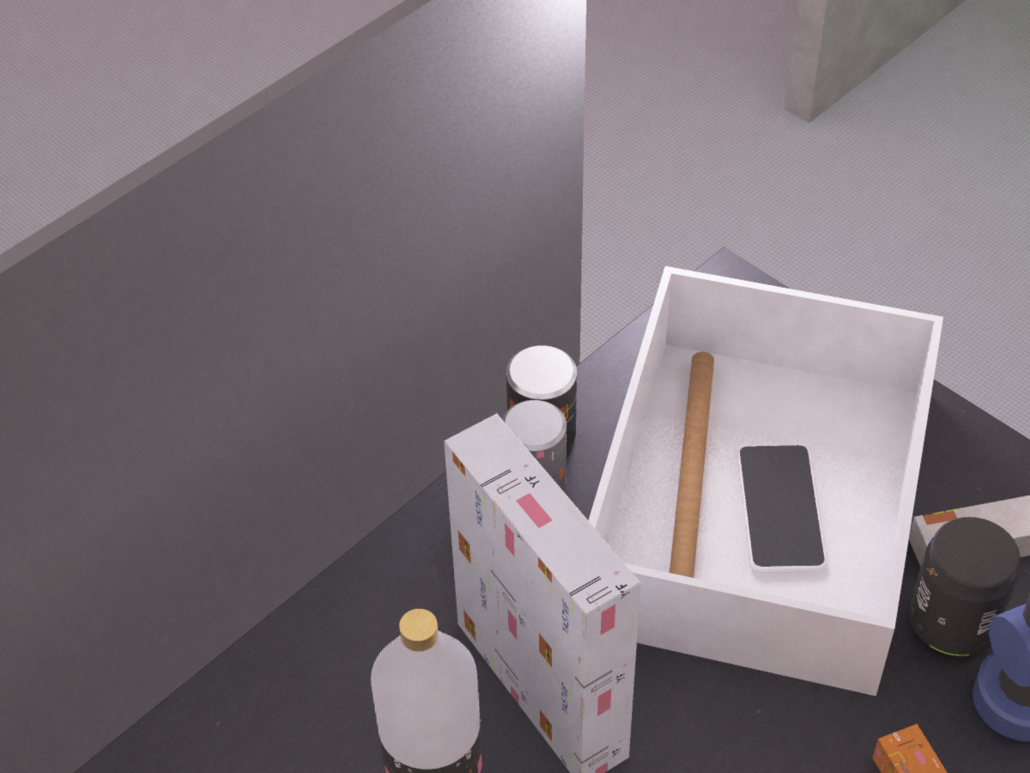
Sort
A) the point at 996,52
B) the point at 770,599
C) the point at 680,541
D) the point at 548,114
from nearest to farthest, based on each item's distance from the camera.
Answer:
the point at 770,599, the point at 680,541, the point at 548,114, the point at 996,52

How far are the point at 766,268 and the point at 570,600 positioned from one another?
1.766 m

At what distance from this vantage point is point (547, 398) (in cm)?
180.0

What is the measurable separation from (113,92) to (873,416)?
2.029 metres

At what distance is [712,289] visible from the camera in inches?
74.60

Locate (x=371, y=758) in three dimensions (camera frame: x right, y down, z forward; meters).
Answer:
(-0.136, 0.353, 1.654)

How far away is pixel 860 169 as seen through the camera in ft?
10.697

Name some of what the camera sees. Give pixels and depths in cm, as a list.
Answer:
- jar (964,585): 162.8 cm
- box (542,597): 148.0 cm

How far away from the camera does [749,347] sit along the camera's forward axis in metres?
1.949

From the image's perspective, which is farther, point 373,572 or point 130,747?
point 373,572

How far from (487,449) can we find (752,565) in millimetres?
396

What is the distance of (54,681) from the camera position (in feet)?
6.470

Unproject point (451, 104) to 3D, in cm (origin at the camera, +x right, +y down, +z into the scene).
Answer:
(-7.1, -31.3, 193.8)

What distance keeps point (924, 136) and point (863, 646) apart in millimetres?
1886

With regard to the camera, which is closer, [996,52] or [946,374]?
[946,374]

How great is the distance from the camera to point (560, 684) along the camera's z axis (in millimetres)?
1545

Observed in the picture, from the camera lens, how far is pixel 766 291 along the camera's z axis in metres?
1.875

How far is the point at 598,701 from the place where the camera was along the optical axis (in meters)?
1.528
